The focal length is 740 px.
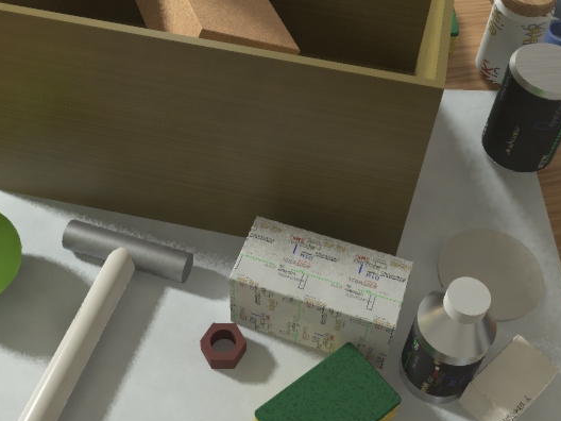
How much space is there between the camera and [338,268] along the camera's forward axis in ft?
1.869

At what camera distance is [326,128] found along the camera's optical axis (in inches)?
20.97

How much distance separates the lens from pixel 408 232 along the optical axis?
26.74 inches

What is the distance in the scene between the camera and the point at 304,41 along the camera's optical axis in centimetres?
80.2

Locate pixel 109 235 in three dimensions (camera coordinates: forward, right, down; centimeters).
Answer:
(63.5, -14.6, 2.1)

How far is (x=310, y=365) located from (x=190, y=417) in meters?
0.103

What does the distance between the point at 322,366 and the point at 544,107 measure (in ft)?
0.999

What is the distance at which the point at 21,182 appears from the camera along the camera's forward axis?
675 mm

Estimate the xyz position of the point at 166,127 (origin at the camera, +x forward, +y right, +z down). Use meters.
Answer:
(0.570, -0.088, -0.064)

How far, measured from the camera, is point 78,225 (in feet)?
2.097

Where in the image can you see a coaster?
[495, 269]

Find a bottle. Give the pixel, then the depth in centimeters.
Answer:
(447, 341), 51.2 centimeters

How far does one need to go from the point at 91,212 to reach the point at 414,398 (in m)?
0.331

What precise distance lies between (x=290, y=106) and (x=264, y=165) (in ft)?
0.238

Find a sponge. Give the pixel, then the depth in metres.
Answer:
[325,415], 0.540 metres

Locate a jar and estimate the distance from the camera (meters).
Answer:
(515, 21), 0.729 meters

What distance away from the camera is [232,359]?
0.581 meters

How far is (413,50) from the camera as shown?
778 millimetres
